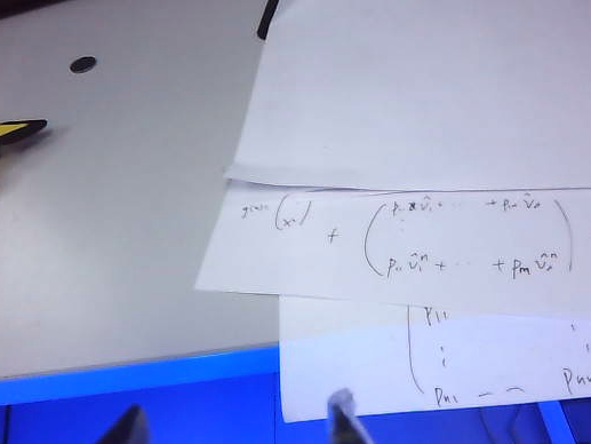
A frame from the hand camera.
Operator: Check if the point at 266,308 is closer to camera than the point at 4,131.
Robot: Yep
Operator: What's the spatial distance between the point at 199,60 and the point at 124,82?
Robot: 53 millimetres
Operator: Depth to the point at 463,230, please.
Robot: 238 millimetres
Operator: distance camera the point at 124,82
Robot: 349 millimetres
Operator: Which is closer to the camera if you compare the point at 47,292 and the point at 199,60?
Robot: The point at 47,292
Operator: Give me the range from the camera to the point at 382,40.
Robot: 337 millimetres
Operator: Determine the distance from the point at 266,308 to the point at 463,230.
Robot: 95 millimetres
